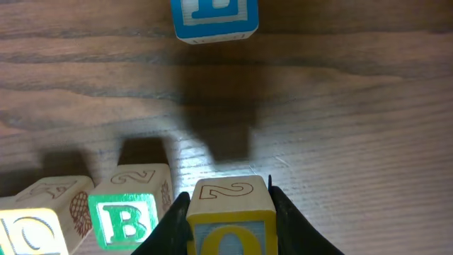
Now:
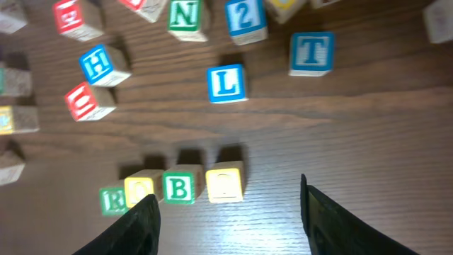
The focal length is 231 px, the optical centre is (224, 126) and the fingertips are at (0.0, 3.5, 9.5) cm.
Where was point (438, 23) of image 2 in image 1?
out of view
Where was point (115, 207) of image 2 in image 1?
out of view
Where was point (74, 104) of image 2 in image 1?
out of view
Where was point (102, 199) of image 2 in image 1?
out of view
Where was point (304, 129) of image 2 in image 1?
[349, 95]
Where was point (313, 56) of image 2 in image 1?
out of view
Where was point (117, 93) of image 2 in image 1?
out of view
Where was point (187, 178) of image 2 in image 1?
[143, 204]
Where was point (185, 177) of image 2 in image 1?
[138, 202]
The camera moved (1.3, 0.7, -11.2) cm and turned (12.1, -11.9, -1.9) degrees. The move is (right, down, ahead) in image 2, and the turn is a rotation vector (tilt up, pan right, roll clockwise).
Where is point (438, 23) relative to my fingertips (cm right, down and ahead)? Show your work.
Same point in image 1: out of view, so can't triangulate
Depth by eye ≈ 17.6 cm
Right of the camera ≈ 16.5 cm
Down from the camera ≈ -7.9 cm
Offset = (right, down, depth) - fingertips = (16.5, -7.9, 17.6) - (0.0, 3.5, 9.5) = (16.5, -11.4, 8.1) cm
Is that point where the fingertips would close? no
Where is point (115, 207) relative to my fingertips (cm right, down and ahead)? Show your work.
Same point in image 1: out of view, so can't triangulate
Depth by eye ≈ 22.8 cm
Right of the camera ≈ -10.9 cm
Down from the camera ≈ 8.1 cm
Offset = (right, down, depth) - fingertips = (-10.9, 8.1, 22.8) - (0.0, 3.5, 9.5) = (-10.9, 4.6, 13.3) cm
Is that point where the fingertips would close? no
